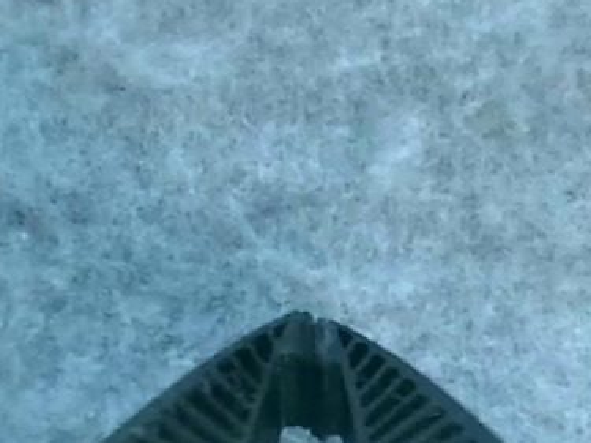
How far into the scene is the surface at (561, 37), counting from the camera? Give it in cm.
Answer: about 13.0cm
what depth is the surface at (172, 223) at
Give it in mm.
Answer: about 138mm
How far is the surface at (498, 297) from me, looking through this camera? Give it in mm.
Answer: about 129mm
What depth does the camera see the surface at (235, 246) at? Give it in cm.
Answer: about 13.6cm
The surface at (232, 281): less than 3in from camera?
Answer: no
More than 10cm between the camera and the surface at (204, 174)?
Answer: yes
